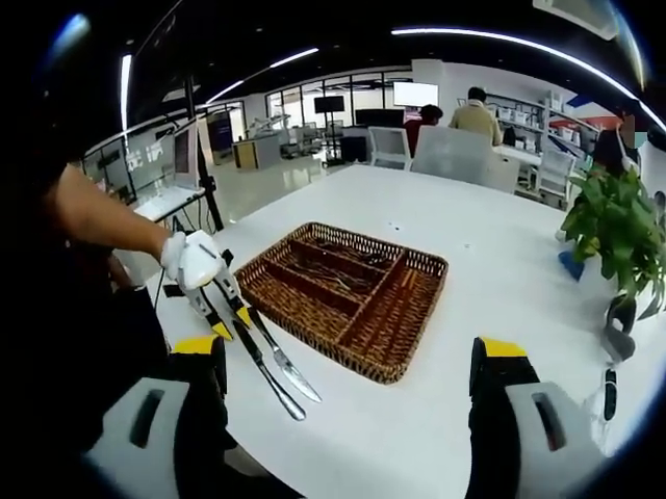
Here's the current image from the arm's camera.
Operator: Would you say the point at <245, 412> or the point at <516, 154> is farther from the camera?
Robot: The point at <516, 154>.
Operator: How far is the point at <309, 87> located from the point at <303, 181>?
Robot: 3.75 m.
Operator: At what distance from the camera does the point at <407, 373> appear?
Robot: 0.26 m.
